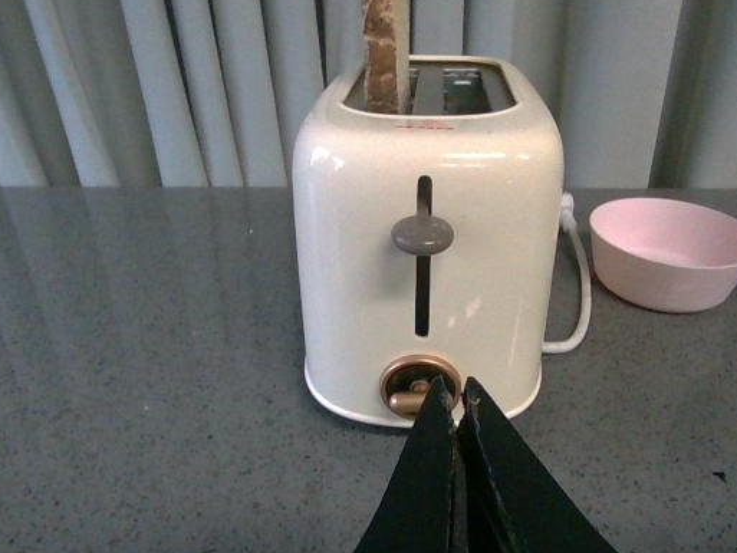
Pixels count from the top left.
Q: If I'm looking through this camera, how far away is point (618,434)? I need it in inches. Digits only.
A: 11.9
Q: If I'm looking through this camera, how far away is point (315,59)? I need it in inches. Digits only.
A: 22.1
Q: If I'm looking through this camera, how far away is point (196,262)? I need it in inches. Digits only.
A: 19.2
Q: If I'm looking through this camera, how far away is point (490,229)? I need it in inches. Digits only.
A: 9.4
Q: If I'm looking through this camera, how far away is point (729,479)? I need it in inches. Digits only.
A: 10.8
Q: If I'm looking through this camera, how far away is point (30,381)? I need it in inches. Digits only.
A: 14.1
